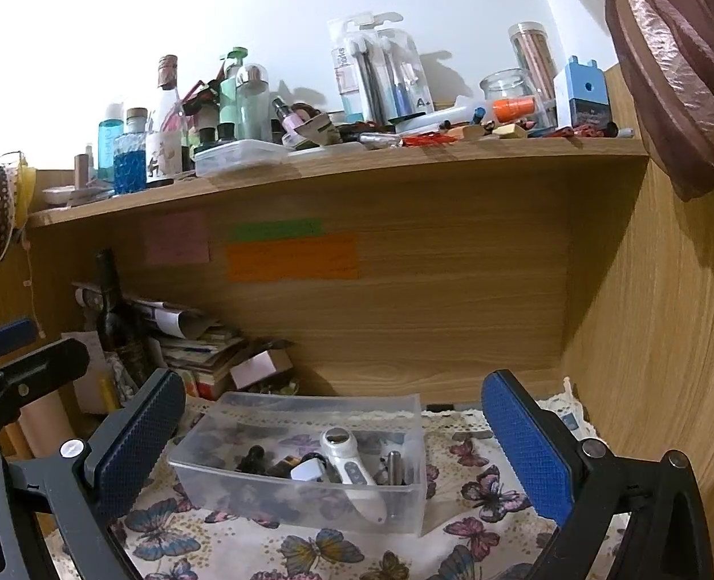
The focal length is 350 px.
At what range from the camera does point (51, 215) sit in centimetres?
33.0

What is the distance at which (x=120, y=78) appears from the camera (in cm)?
50.7

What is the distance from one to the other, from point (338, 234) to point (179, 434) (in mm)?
381

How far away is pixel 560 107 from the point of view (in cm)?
30.6

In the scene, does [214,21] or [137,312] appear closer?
[137,312]

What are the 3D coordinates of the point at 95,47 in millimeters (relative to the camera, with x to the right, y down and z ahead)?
(-596, -560, 494)

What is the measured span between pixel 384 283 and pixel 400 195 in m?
0.128

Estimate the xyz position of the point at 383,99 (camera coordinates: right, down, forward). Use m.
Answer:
(0.038, -0.246, 0.409)

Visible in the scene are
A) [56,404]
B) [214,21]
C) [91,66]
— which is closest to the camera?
[56,404]

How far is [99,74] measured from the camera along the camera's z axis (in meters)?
0.510

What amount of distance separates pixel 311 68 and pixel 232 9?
0.213m

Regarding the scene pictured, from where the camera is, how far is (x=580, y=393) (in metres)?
0.393

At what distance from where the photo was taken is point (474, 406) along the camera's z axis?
1.547 feet

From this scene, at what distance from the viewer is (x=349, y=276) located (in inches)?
20.23

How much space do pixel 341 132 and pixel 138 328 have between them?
1.210ft

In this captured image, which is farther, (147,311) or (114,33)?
(114,33)

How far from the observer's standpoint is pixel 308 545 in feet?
0.889
